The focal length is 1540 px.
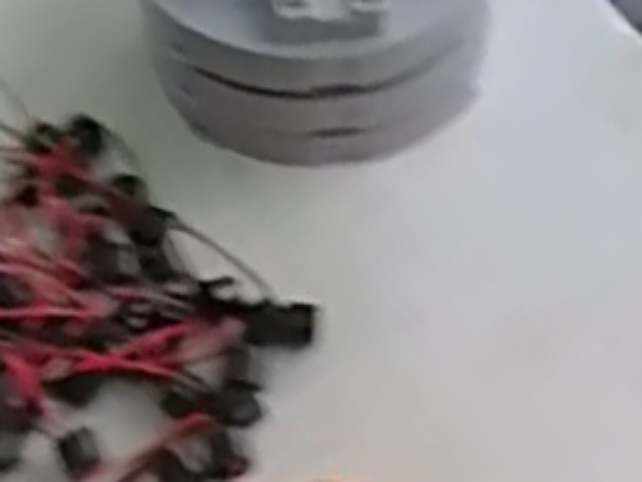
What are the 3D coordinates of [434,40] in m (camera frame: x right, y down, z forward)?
(0.032, -0.057, 0.436)

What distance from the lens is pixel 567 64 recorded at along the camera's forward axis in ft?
1.546

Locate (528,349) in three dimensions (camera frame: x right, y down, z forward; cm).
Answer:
(5.6, 2.9, 42.4)

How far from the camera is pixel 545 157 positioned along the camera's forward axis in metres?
0.457

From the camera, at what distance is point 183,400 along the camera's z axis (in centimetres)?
40.6

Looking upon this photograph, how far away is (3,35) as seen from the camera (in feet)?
1.576

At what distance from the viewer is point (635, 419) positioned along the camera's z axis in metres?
0.414

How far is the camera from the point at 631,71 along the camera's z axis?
18.54 inches

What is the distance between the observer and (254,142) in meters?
0.449

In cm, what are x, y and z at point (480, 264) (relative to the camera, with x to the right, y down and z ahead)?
(4.5, 0.6, 43.9)

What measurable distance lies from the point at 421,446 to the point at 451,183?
8.6cm

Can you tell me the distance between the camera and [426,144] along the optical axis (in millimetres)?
454

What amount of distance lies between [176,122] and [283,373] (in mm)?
94

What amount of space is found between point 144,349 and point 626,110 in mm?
164

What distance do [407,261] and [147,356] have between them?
8.0cm

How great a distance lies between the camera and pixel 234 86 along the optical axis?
43.4 cm
